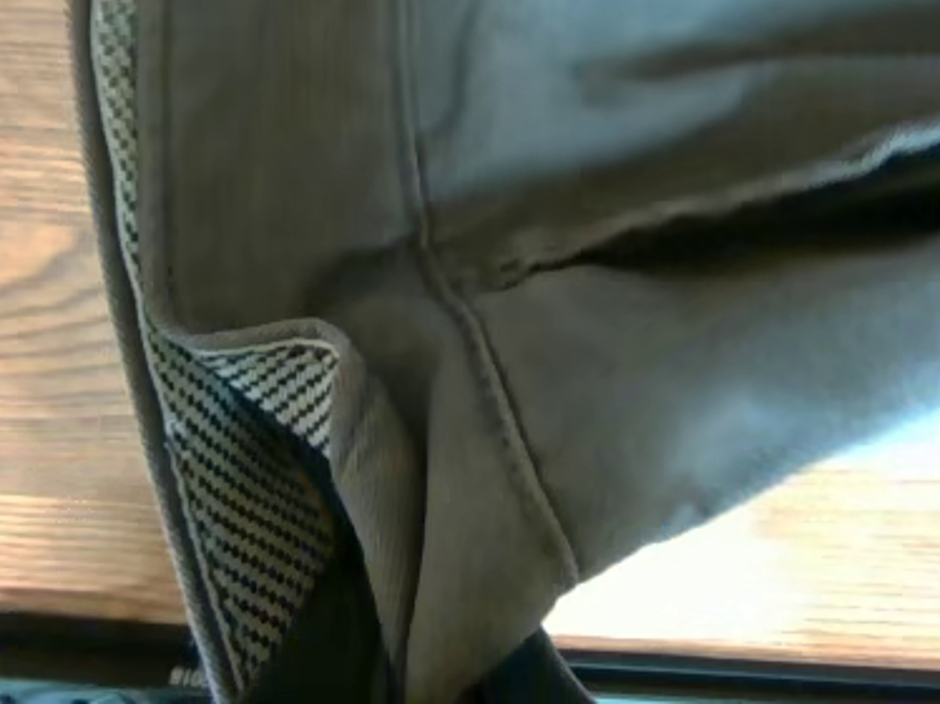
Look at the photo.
how far is the grey fabric near (667, 152) off the gripper centerline, left or right? No need to be exact. That's 0.06 m right.
how far up or down should you move the gripper, in its own frame, to line up on the grey fabric near (667, 152)? No need to be exact. 0.01 m up.
I need the approach-axis distance from the fingertips to the grey fabric near (667, 152). No need to be exact. Roughly 0.11 m ahead of the tips.
